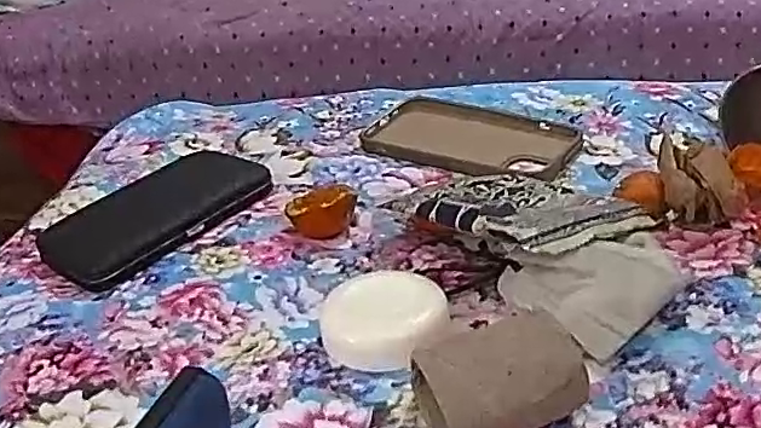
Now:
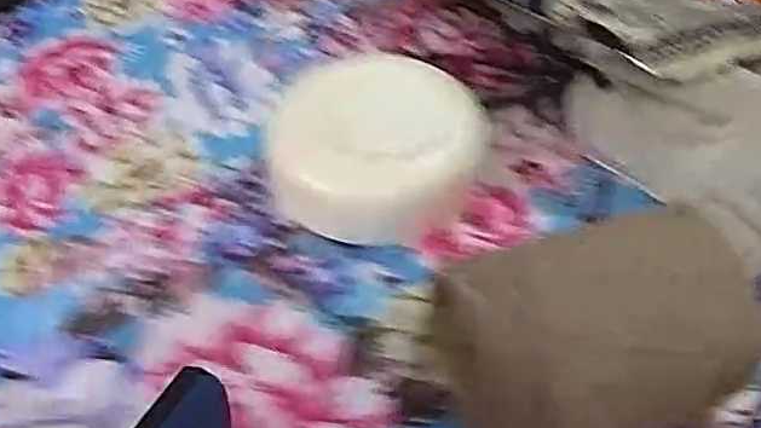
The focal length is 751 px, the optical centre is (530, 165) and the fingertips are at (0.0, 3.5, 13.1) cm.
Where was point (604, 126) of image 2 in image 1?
[519, 291]
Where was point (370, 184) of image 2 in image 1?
[379, 335]
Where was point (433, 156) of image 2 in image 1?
[414, 319]
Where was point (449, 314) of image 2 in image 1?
[421, 389]
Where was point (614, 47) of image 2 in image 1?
[515, 243]
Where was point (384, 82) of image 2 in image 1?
[382, 284]
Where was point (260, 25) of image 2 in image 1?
[311, 267]
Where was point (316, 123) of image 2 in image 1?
[342, 309]
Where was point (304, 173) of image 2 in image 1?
[338, 335]
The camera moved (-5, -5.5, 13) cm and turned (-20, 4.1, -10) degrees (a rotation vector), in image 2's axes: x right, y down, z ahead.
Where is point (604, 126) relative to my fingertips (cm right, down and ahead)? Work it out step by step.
In image 1: (519, 291)
Lens distortion: small
Without the rotation = (519, 291) rotated by (20, -4.1, 10) degrees = (466, 19)
Shift in x = 466 - 604 = -138 px
Pixels from centre = 466 - 530 = -64 px
Depth = (focal length × move right - pixels from centre × move ahead) / shift = (751 × (-5) - (-64) × 13) / (-138) = (-3755 - (-832)) / (-138) = -2923 / (-138) = 21.2 cm
Right of the camera = (x - centre x) × depth / focal length = (604 - 530) × 21.2 / 751 = 2.1 cm
Down from the camera = (y - centre y) × depth / focal length = (126 - 165) × 21.2 / 751 = -1.1 cm
From the fingertips = (right, down, depth) - fingertips = (2.1, -1.1, 21.2) - (0.0, 3.5, 13.1) = (2.1, -4.6, 8.1) cm
Between the fingers? no
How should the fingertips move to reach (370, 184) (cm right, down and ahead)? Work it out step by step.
In image 1: (379, 335)
Lens distortion: small
Without the rotation = (379, 335) rotated by (20, -4.1, 10) degrees = (319, 38)
Shift in y = 38 - 184 = -146 px
Pixels from centre = 38 - 165 = -127 px
Depth = (focal length × move down - pixels from centre × move ahead) / shift = (751 × (-5.5) - (-127) × 13) / (-146) = (-4130.5 - (-1651)) / (-146) = -2479.5 / (-146) = 17.0 cm
Right of the camera = (x - centre x) × depth / focal length = (370 - 530) × 17.0 / 751 = -3.6 cm
Down from the camera = (y - centre y) × depth / focal length = (184 - 165) × 17.0 / 751 = 0.4 cm
From the fingertips = (right, down, depth) - fingertips = (-3.6, 0.4, 17.0) - (0.0, 3.5, 13.1) = (-3.6, -3.1, 3.9) cm
Between the fingers? no
